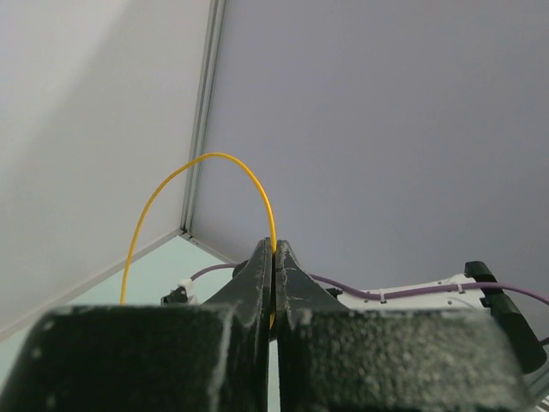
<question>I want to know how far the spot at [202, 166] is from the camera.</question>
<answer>40.4 inches</answer>
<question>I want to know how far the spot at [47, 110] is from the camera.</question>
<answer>22.3 inches</answer>
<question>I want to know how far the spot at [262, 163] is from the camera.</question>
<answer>36.3 inches</answer>
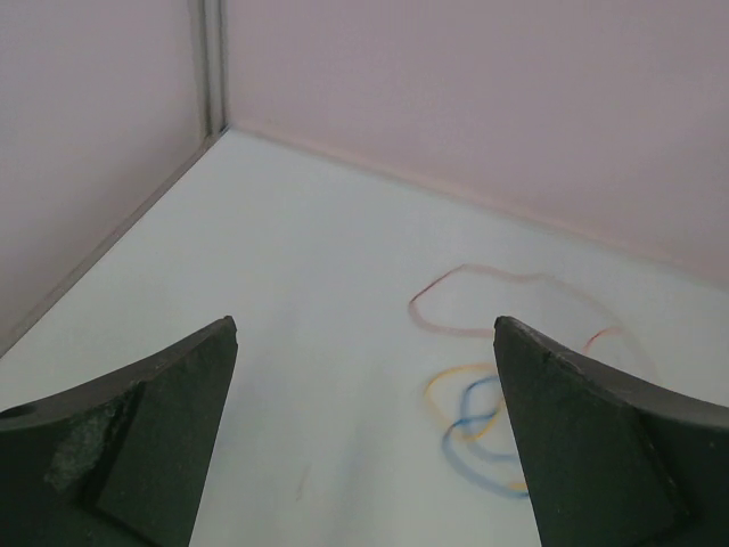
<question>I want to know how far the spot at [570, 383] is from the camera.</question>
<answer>3.8 inches</answer>
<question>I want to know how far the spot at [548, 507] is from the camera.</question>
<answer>4.2 inches</answer>
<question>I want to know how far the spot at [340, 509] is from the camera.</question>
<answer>11.8 inches</answer>
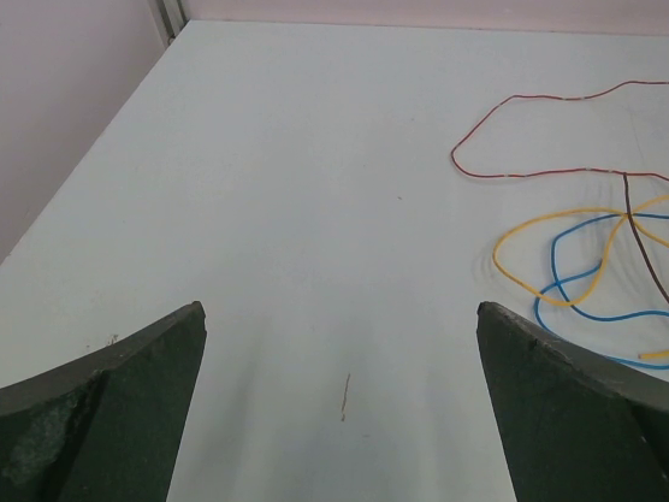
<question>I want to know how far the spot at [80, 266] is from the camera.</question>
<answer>11.8 inches</answer>
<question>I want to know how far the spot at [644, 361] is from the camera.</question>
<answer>9.4 inches</answer>
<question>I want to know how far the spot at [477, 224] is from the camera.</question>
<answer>12.0 inches</answer>
